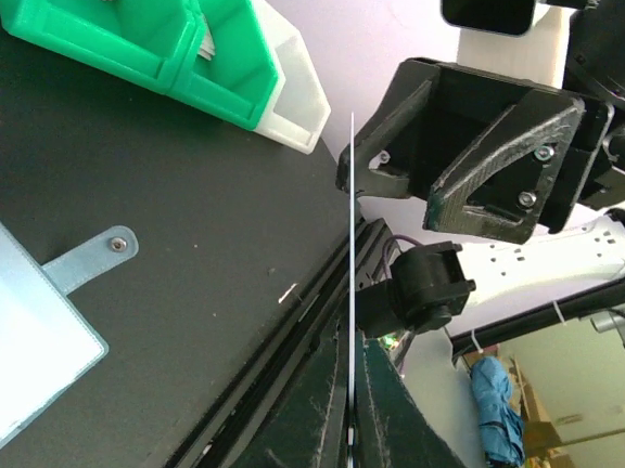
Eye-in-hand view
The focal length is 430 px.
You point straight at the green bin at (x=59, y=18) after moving 20 cm left and 7 cm up.
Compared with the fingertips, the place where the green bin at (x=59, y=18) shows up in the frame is higher.
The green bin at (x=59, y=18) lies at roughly 28 cm from the camera.
